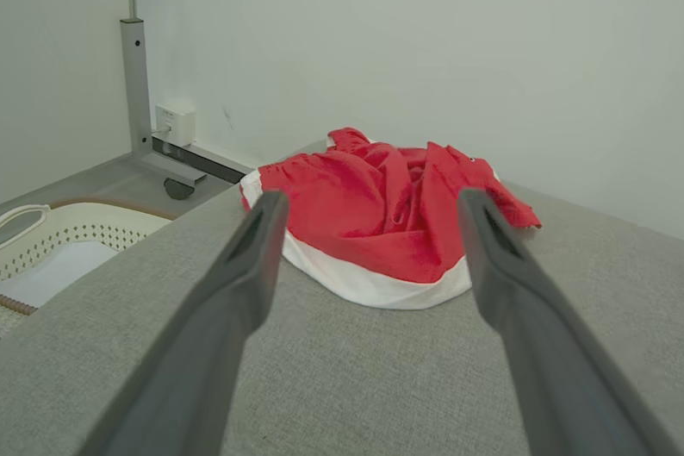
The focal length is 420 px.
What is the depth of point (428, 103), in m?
0.777
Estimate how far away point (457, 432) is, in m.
0.214
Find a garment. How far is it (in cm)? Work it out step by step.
Position in the image: (371, 190)
Edges: (308, 273), (453, 149)
Size in the image = √((453 − 308)² + (273 − 149)²) = 191 px
Physical size ≈ 14.7 cm
Depth = focal length × physical size ÷ size in the image = 420 × 14.7 ÷ 191 = 32.3 cm
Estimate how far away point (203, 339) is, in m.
0.066
